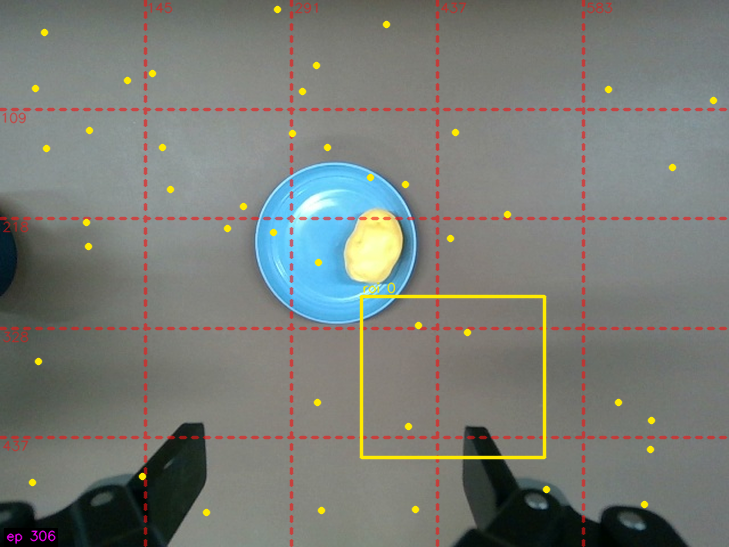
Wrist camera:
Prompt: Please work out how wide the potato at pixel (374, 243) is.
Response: The physical width of the potato at pixel (374, 243) comes out to 64mm.

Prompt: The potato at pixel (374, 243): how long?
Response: End to end, the potato at pixel (374, 243) spans about 90mm.

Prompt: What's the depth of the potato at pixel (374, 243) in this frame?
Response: The camera is separated from the potato at pixel (374, 243) by 516mm.

